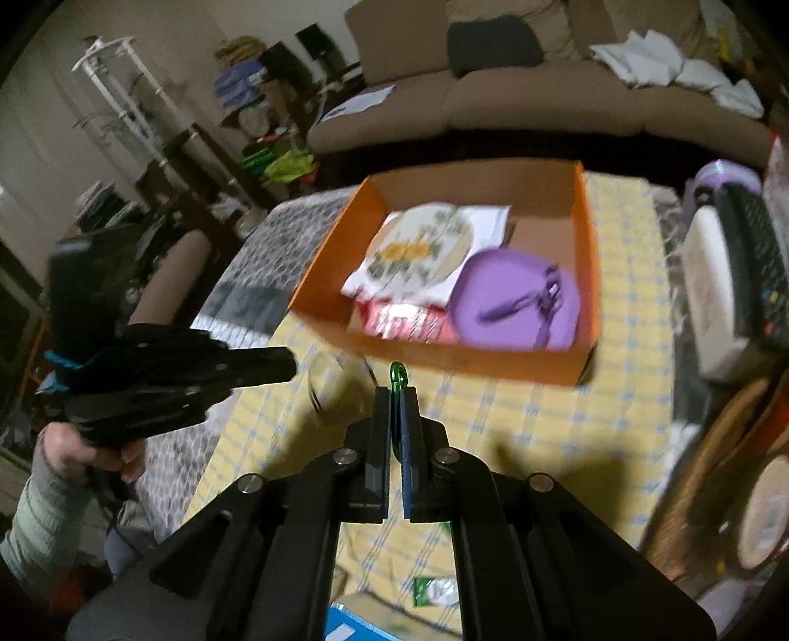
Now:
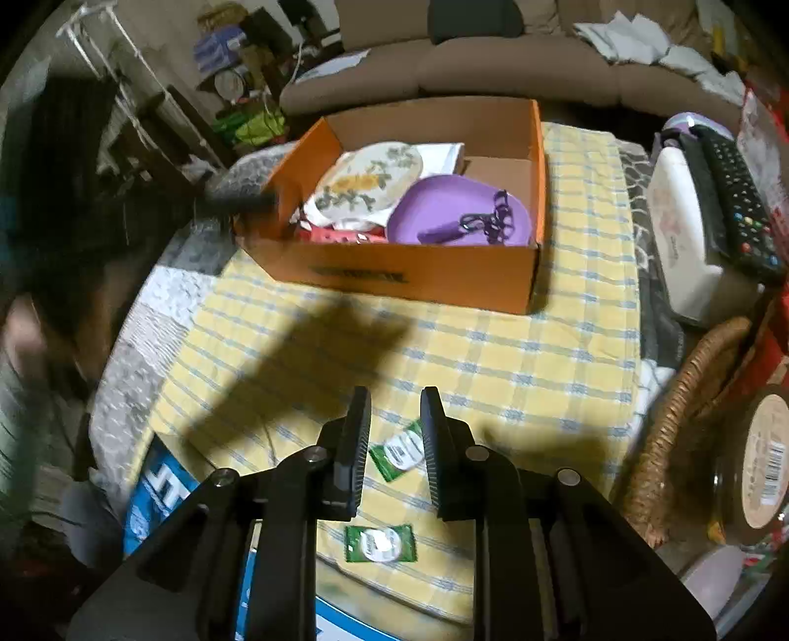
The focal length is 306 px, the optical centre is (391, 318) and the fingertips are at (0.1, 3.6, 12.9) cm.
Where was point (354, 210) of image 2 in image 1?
[409, 282]
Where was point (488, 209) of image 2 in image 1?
[539, 285]
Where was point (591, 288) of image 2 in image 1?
[631, 357]
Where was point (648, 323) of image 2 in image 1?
[680, 386]
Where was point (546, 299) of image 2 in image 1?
[593, 371]
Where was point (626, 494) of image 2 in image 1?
[652, 540]
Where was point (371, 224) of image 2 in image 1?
[428, 300]
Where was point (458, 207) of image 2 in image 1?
[511, 284]
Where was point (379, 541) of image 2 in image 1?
[444, 588]
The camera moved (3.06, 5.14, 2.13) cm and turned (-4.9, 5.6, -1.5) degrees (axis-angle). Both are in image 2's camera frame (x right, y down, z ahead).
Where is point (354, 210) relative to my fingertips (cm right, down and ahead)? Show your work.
In image 1: (409, 282)
Lens distortion: too large to triangulate
Estimated depth: about 33.5 cm
Right of the camera: about -4.2 cm
Down from the camera: about -12.5 cm
Offset = (right, down, depth) - fingertips = (-4.2, -12.5, 33.5) - (0.1, 3.6, 12.9) = (-4.3, -16.1, 20.6) cm
Is that point where the fingertips would close? no
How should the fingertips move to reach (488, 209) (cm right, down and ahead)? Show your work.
In image 1: (539, 285)
Lens distortion: too large to triangulate
Estimated depth: about 29.1 cm
Right of the camera: about 10.1 cm
Down from the camera: about -11.3 cm
Offset = (right, down, depth) - fingertips = (10.1, -11.3, 29.1) - (0.1, 3.6, 12.9) = (10.0, -14.9, 16.2) cm
Is that point where the fingertips would close? no
